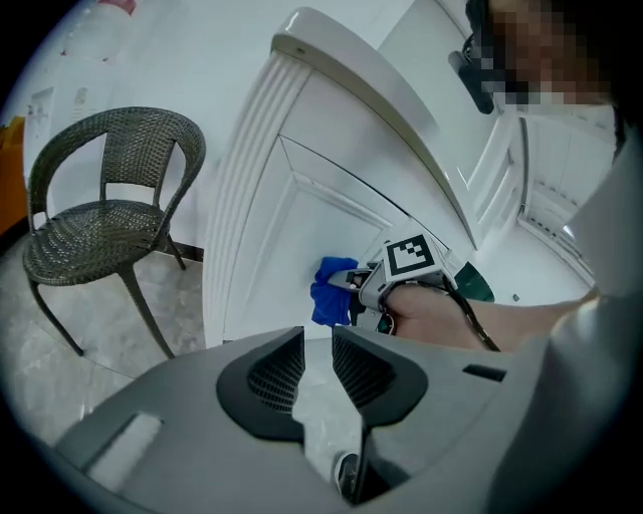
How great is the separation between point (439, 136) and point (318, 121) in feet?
0.751

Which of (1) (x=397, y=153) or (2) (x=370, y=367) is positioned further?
(1) (x=397, y=153)

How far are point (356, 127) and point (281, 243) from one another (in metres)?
0.203

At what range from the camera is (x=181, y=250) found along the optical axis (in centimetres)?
61.6

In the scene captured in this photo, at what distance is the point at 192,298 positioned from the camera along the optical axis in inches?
20.91

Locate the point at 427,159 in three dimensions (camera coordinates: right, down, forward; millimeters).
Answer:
(185, -169, 207)

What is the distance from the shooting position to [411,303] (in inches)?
6.09

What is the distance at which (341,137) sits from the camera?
0.168 meters

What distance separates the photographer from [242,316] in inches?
12.72

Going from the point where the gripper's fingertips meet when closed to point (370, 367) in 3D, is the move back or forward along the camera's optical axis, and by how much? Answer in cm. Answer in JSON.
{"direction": "back", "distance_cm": 4.0}

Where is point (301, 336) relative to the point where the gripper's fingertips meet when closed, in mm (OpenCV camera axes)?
(-22, 6, -7)

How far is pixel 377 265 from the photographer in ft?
0.659

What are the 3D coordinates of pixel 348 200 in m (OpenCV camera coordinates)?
(0.042, -0.088, 0.231)

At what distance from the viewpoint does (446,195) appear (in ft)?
0.938

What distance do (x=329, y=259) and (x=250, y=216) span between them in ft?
0.513

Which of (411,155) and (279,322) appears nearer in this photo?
(411,155)

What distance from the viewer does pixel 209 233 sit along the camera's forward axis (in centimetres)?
18.9

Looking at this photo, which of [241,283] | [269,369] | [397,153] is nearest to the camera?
[269,369]

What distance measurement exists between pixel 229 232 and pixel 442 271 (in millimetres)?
278

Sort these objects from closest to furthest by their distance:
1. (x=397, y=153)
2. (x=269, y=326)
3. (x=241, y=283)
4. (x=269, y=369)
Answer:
1. (x=269, y=369)
2. (x=397, y=153)
3. (x=241, y=283)
4. (x=269, y=326)

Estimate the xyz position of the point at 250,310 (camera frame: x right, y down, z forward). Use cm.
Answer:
(-16.3, 12.7, 31.9)

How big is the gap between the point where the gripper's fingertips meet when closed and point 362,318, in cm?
11.0

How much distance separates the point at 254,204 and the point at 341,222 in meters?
0.140

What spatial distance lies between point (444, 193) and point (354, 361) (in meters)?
0.391

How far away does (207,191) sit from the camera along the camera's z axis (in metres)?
0.534

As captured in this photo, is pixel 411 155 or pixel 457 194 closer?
pixel 411 155

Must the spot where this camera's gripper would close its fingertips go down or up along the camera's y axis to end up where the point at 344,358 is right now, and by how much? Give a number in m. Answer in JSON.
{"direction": "down", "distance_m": 0.020}
